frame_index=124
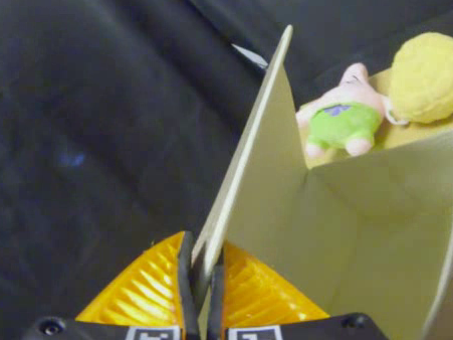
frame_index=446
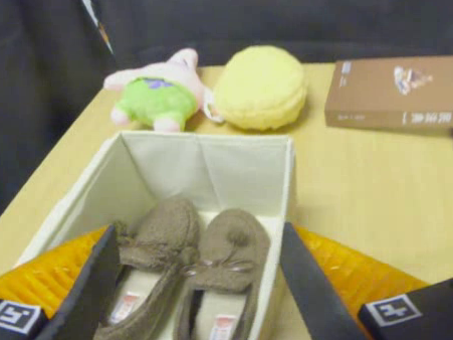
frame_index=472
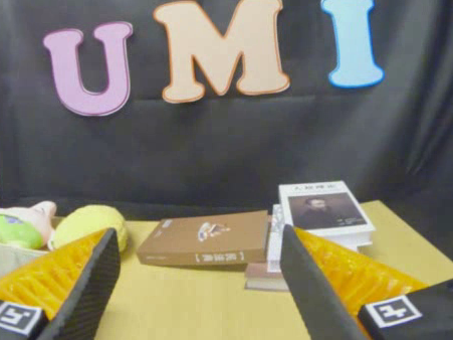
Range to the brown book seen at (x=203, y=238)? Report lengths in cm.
approximately 67.2 centimeters

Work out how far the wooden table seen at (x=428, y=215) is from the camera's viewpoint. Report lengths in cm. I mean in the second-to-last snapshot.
approximately 39.4 centimeters

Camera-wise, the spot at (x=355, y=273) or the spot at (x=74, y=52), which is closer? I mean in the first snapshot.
the spot at (x=355, y=273)

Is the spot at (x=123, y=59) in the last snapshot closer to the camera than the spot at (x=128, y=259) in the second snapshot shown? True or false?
false

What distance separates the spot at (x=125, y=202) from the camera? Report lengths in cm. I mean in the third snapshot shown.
approximately 106.2 centimeters

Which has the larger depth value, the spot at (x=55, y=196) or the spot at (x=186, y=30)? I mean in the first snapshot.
the spot at (x=186, y=30)

